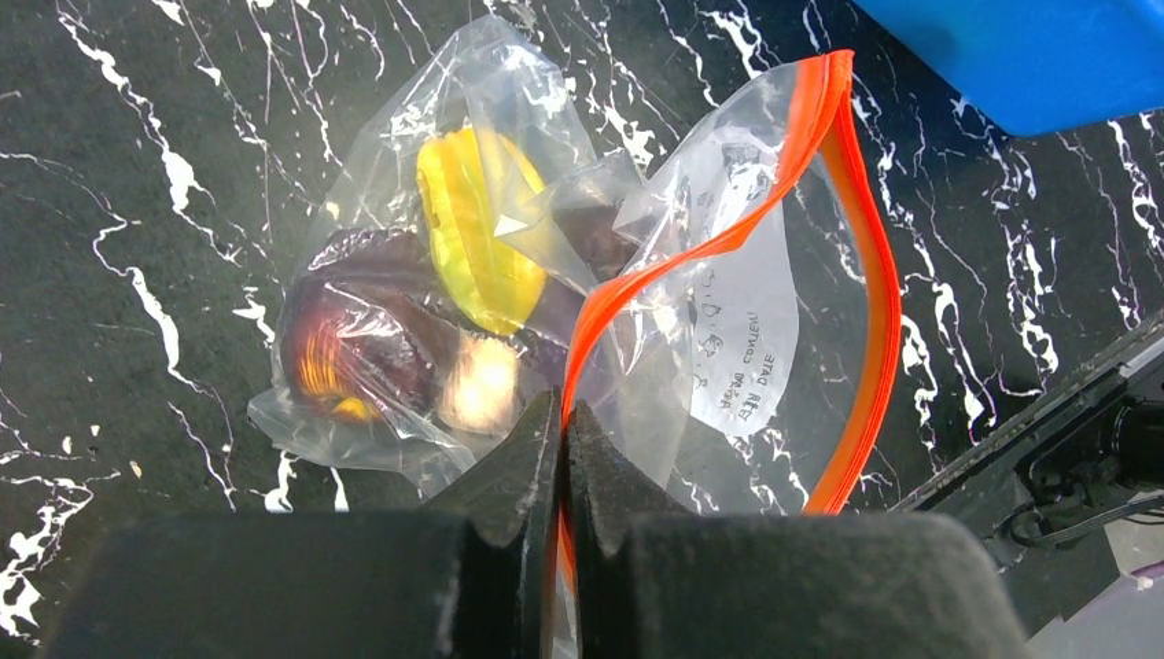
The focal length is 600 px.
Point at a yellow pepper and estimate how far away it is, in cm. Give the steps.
Pixel: (494, 282)
Edge pixels: (470, 128), (509, 333)
Size in pixels = sqrt((509 - 470)^2 + (333 - 128)^2) = 209 px
Real size: about 10.1 cm
Depth = focal length * real size / size in pixels = 600 * 10.1 / 209 = 29.0 cm
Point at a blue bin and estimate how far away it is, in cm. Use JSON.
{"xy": [1053, 62], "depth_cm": 33.9}
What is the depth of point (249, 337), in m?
0.28
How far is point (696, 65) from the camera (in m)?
0.35
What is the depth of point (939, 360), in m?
0.39
